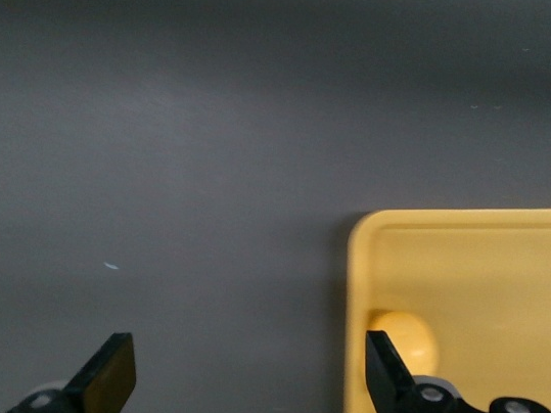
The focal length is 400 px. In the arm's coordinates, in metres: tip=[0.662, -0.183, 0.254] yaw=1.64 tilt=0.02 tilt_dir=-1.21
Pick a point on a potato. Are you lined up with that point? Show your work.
Potato: pixel (409, 335)
Spot straight below the gripper: (271, 243)
Error right in the picture ≈ 0.135 m
Error up in the picture ≈ -0.088 m
Picture right, in the arm's axes = (cos(yaw), sin(yaw)) = (cos(1.64), sin(1.64)) = (-0.069, 0.998)
Picture up, in the arm's axes = (-sin(yaw), cos(yaw)) = (-0.998, -0.069)
Move = error right * picture right + error up * picture up = 0.135 * (-0.069, 0.998) + (-0.088) * (-0.998, -0.069) = (0.079, 0.141) m
Target = tip + move = (0.662, -0.183) + (0.079, 0.141) = (0.741, -0.042) m
Distance to move = sqrt(0.079^2 + 0.141^2) = 0.162 m
Lined up (within 0.02 m)? 0.162 >= 0.02, so no
